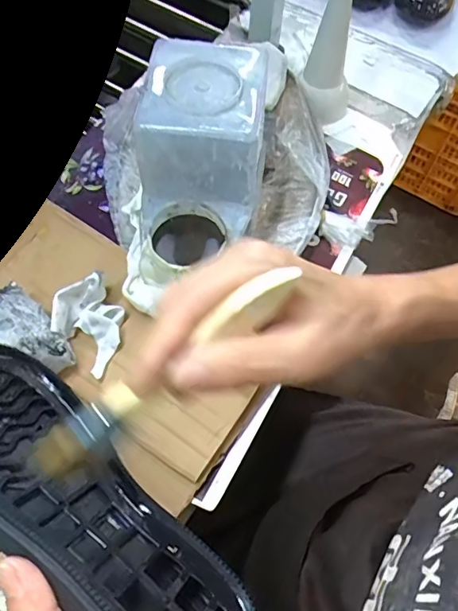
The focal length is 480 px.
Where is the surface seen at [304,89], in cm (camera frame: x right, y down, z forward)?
(8.4, -24.0, 53.2)

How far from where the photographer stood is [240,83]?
38.5 cm

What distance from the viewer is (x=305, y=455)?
0.486 m

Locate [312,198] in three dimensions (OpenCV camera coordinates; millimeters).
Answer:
(83, -106, 474)

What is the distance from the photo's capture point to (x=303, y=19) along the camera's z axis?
65.4 cm

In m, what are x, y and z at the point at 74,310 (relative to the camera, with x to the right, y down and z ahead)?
(-0.131, 0.004, 0.403)

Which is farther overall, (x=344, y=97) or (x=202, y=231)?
(x=344, y=97)

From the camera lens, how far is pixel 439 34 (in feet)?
2.136

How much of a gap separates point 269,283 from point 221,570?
0.500 ft

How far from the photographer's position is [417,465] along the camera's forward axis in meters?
0.368

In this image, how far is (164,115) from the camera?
36.8 centimetres

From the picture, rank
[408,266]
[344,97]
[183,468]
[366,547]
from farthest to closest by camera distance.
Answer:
[408,266]
[344,97]
[183,468]
[366,547]

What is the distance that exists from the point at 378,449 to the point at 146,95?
350mm

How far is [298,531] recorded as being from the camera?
0.373 m

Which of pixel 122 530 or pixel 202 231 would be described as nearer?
pixel 122 530

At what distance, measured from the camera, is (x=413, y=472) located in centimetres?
36.4

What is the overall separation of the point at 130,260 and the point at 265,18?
0.357 metres

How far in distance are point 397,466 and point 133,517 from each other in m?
0.220

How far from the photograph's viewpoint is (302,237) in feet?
1.498

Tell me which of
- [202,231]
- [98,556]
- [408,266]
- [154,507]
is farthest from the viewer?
[408,266]

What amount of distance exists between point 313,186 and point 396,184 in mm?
1206

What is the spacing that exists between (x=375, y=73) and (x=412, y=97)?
6.3 centimetres

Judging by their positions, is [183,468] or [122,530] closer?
[122,530]
